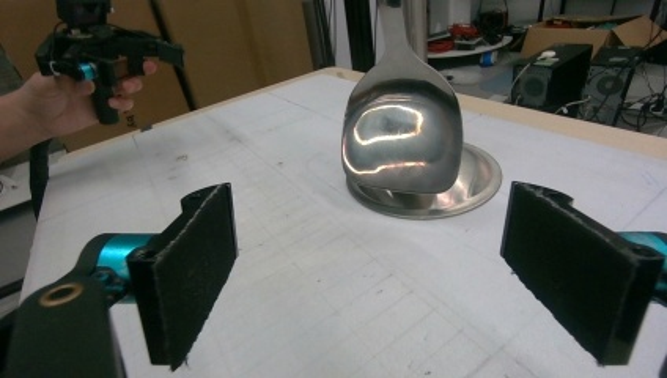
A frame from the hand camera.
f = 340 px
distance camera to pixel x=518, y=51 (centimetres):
292.1
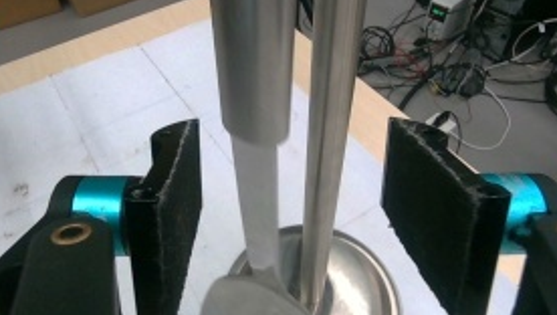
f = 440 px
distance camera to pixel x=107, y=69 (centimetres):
58.2
